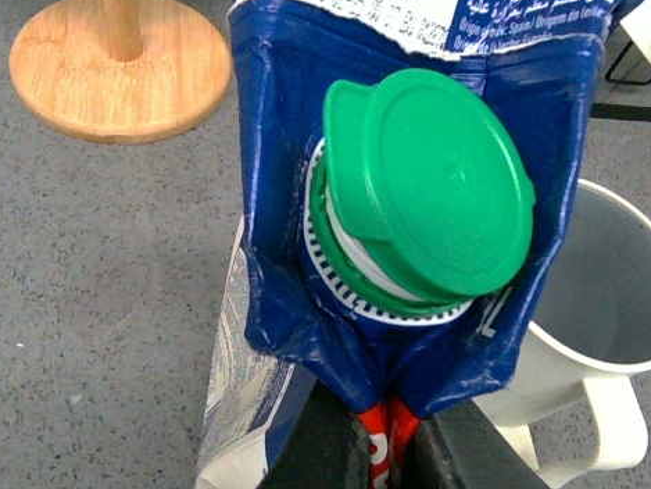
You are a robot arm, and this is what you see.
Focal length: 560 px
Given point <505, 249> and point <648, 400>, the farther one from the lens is point <648, 400>.
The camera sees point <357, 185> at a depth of 2.5in.
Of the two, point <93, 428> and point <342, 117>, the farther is point <93, 428>.
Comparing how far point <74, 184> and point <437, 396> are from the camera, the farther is point <74, 184>.
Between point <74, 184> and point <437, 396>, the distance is 10.6in.
